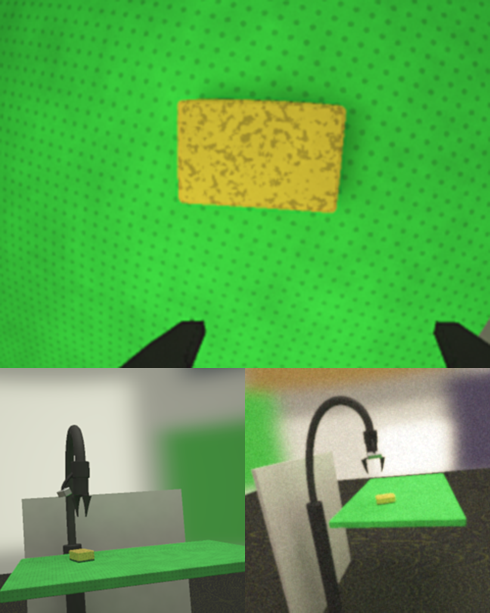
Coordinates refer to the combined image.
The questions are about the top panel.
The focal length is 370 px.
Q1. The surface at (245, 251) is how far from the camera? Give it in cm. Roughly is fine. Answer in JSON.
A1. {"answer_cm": 26}

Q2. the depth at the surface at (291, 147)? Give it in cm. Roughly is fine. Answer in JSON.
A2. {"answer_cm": 20}

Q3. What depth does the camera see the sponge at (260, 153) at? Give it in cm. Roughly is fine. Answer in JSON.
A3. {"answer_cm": 20}

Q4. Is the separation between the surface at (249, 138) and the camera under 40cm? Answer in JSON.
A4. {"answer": true}

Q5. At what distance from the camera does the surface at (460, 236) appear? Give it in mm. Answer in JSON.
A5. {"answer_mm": 223}

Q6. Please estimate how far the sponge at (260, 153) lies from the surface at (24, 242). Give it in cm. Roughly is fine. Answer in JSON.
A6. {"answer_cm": 24}

